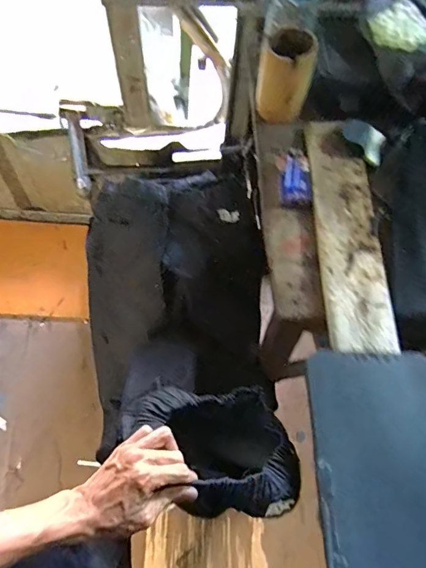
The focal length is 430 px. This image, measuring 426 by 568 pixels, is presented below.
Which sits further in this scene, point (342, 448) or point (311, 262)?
point (311, 262)

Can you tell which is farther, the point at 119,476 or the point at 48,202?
the point at 48,202

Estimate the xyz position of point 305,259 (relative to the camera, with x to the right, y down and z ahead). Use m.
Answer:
(0.152, -0.041, 0.703)

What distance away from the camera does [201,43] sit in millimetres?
1019

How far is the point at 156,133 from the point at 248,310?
0.66 m

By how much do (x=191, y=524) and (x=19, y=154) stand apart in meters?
1.24

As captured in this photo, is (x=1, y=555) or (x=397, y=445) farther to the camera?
(x=397, y=445)

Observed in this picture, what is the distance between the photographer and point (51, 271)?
1553mm

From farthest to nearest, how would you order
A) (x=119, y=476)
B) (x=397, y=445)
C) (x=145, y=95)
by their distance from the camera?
(x=145, y=95)
(x=397, y=445)
(x=119, y=476)

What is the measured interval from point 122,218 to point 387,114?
0.61 meters

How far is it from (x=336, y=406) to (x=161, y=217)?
562 millimetres

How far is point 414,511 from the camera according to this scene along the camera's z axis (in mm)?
539

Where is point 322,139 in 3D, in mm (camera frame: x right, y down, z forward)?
(197, -259, 773)

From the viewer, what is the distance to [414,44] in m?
0.74

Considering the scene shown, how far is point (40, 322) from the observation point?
1525mm

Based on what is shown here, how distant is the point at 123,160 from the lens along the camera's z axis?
133.0 centimetres

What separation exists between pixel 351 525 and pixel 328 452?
88mm

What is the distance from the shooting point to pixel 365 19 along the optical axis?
0.79 metres

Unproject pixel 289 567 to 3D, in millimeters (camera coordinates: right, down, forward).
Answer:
(216, 802, 1218)

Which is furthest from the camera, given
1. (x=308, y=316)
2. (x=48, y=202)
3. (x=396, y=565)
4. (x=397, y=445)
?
(x=48, y=202)

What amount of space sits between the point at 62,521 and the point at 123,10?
0.97 metres

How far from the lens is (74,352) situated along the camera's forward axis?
1.49m

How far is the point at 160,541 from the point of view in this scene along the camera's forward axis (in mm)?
1247
